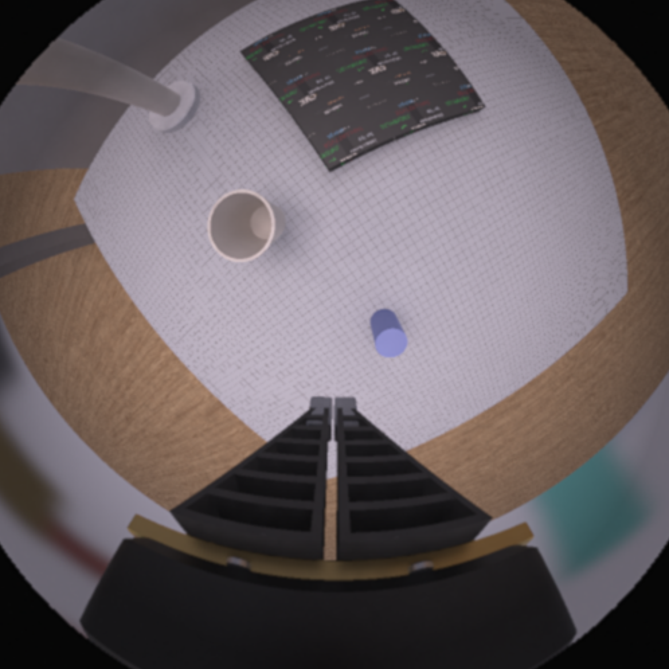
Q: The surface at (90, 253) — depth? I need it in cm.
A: 92.8 centimeters from the camera.
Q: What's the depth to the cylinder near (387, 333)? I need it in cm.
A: The camera is 29.4 centimeters from the cylinder near (387, 333).
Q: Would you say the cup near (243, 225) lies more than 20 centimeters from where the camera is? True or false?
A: True.
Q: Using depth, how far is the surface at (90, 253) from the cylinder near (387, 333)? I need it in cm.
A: They're about 174.8 centimeters apart.
